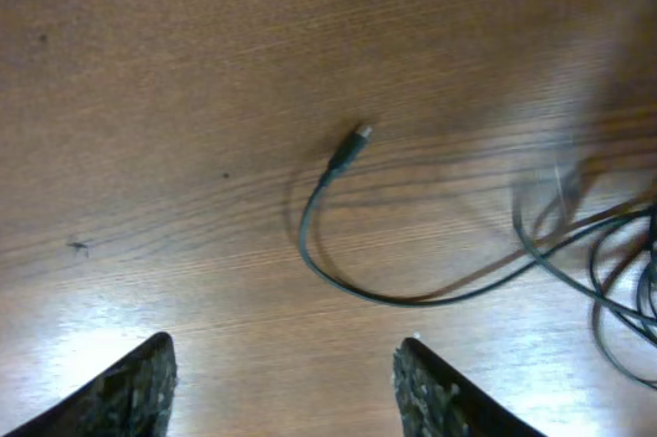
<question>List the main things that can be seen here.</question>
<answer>Cable with a connector, wood-grain surface, two gripper fingers</answer>
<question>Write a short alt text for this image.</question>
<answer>Dark cable on a wooden surface, seen from above a gripper</answer>
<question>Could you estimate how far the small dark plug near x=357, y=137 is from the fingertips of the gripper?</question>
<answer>Measured from the fingertips, the small dark plug near x=357, y=137 is 16.0 centimeters away.</answer>
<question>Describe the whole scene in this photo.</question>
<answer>A thin dark cable lies on a brown wood-grain surface, curving from a loose bundle of loops at the right to a small connector with a metal tip near the middle. Two dark, speckled gripper fingers reach in from the bottom edge. Bright light reflects off the surface in the lower corners, and part of the upper right is blurred.</answer>
